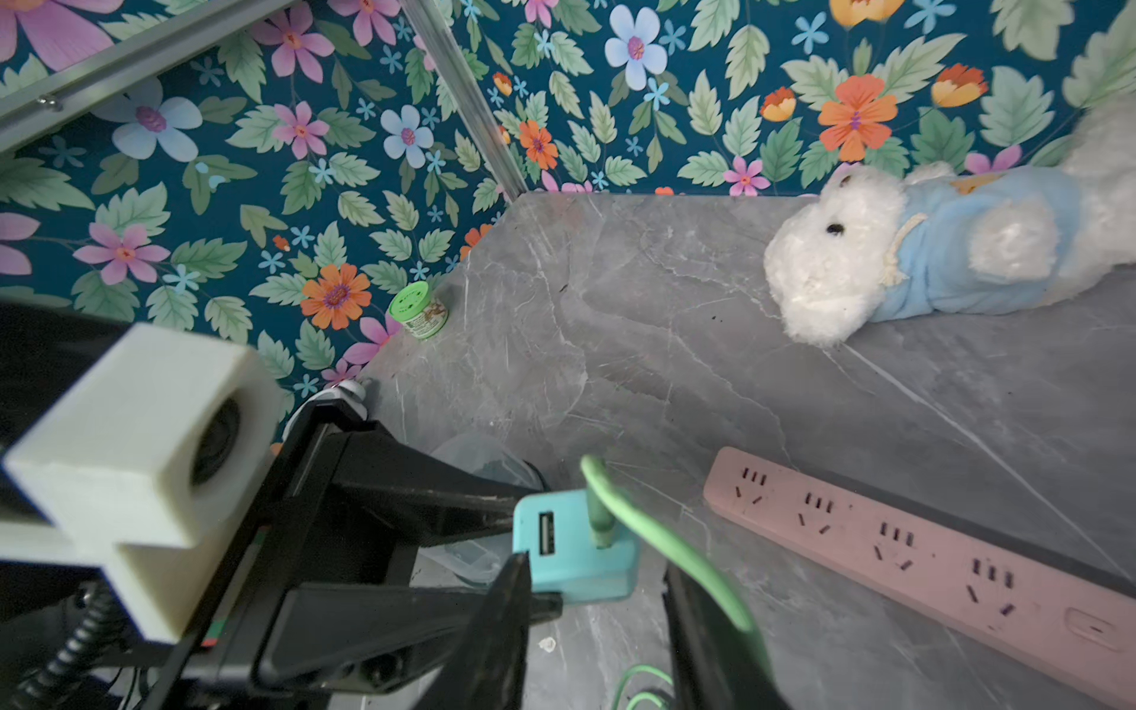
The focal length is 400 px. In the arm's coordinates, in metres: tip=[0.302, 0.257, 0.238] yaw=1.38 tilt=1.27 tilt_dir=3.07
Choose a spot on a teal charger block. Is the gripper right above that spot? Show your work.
Teal charger block: at (581, 570)
Going straight down, the gripper lands at: (721, 694)
Error right in the image ≈ -0.007 m
Error up in the image ≈ 0.006 m
Image right, in the arm's axes = (cos(yaw), sin(yaw)) = (cos(1.38), sin(1.38)) = (0.190, 0.982)
Image up, in the arm's axes = (-sin(yaw), cos(yaw)) = (-0.982, 0.190)
Move = error right * image right + error up * image up = -0.007 * (0.190, 0.982) + 0.006 * (-0.982, 0.190) = (-0.007, -0.006) m
Goal = tip + move = (0.302, 0.257) + (-0.007, -0.006) = (0.295, 0.251) m
Distance to move = sqrt((-0.007)^2 + (-0.006)^2) = 0.009 m
Lined up (within 0.02 m)? 0.009 < 0.02, so yes
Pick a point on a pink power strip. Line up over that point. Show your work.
Pink power strip: at (1059, 622)
Going straight down, the gripper lands at: (721, 694)
Error right in the image ≈ 0.170 m
Error up in the image ≈ 0.018 m
Image right, in the arm's axes = (cos(yaw), sin(yaw)) = (cos(1.38), sin(1.38)) = (0.190, 0.982)
Image up, in the arm's axes = (-sin(yaw), cos(yaw)) = (-0.982, 0.190)
Move = error right * image right + error up * image up = 0.170 * (0.190, 0.982) + 0.018 * (-0.982, 0.190) = (0.015, 0.170) m
Goal = tip + move = (0.302, 0.257) + (0.015, 0.170) = (0.317, 0.427) m
Distance to move = sqrt(0.015^2 + 0.170^2) = 0.171 m
Lined up to begin with (within 0.02 m)? 0.171 >= 0.02, so no
